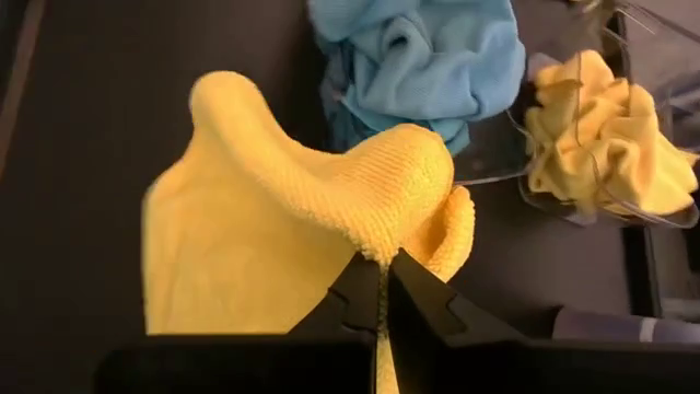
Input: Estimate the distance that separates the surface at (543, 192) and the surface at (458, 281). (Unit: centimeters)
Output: 17.6cm
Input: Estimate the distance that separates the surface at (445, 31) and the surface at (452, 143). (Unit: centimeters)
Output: 9.5cm
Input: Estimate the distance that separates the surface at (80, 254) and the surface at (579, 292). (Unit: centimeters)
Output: 54.9cm
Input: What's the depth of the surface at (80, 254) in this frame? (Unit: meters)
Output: 0.267m
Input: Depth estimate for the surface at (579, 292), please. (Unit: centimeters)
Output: 46.4cm
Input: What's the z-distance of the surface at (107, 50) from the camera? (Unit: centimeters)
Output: 29.7cm
